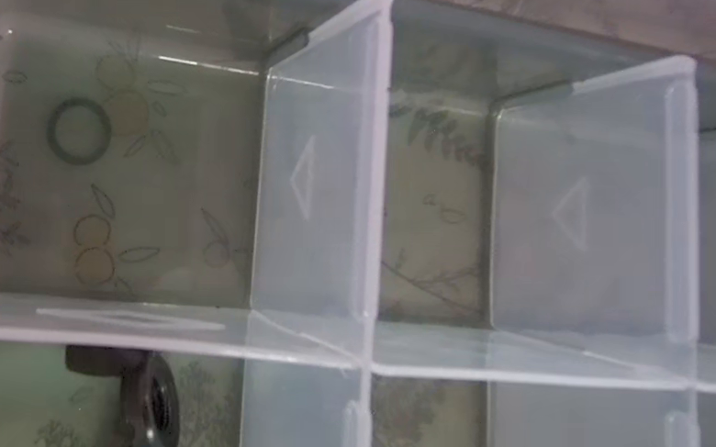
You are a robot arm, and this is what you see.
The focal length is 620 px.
Q1. Which sits further from the lens, pixel (x=518, y=76) or the silver metal wing nut at (x=150, y=418)?
A1. Pixel (x=518, y=76)

Q2. Please determine whether pixel (x=133, y=195) is closer to the camera than pixel (x=411, y=292).
A2. Yes

Q3. Which is farther out, pixel (x=419, y=101) or pixel (x=691, y=244)?
A3. Pixel (x=419, y=101)

Q4. Can you tell how far pixel (x=523, y=124) is from the camera? Use centimetres.
A4. 18.9 centimeters

Q5. Depth estimate for pixel (x=174, y=73), please. Use centimetres.
A5. 14.9 centimeters

